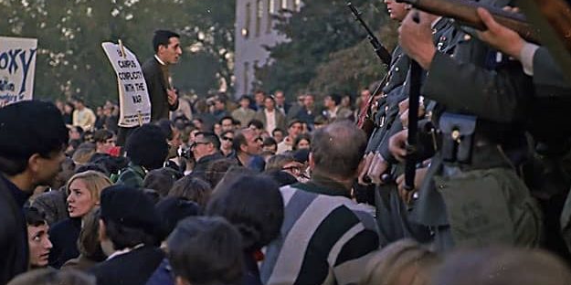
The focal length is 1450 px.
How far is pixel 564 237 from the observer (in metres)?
5.33

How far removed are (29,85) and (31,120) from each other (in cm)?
918

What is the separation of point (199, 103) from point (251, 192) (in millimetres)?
34055

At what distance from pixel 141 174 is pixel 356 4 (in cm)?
2278

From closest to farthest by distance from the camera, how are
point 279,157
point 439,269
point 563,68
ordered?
point 439,269 < point 563,68 < point 279,157

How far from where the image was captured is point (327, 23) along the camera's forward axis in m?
39.8

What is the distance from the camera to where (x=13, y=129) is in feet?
19.5

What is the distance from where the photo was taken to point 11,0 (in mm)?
60329

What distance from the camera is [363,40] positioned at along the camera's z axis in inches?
1357

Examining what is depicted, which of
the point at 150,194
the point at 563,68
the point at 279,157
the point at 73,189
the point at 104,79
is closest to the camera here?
the point at 563,68

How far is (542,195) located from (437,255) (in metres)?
1.36

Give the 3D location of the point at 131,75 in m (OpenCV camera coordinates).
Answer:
(-1.45, -0.63, 13.67)

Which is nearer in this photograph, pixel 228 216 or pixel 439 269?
pixel 439 269

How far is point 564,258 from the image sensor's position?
5.95 meters

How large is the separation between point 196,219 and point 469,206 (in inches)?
44.8

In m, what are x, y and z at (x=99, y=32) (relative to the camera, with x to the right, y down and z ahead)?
(-7.88, -4.65, 61.38)

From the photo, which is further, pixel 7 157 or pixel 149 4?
pixel 149 4

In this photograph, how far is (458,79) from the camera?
5.49 meters

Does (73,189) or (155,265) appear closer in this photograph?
(155,265)

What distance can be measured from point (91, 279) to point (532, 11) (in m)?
1.71

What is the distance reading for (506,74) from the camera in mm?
5578

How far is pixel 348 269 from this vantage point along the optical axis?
240 inches

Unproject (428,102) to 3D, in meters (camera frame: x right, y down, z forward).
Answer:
(0.65, -0.18, 6.62)
